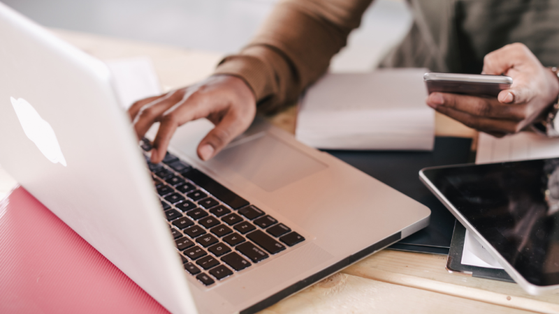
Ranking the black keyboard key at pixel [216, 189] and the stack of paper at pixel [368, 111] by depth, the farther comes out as the stack of paper.
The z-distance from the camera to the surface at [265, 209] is 0.77 meters.
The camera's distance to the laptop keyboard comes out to 0.74 meters.
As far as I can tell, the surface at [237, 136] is 0.94 meters from the camera.
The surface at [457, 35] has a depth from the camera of 1.15 meters.
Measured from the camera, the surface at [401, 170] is 0.88 meters away.
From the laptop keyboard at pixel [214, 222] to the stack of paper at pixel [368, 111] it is 0.34 meters.
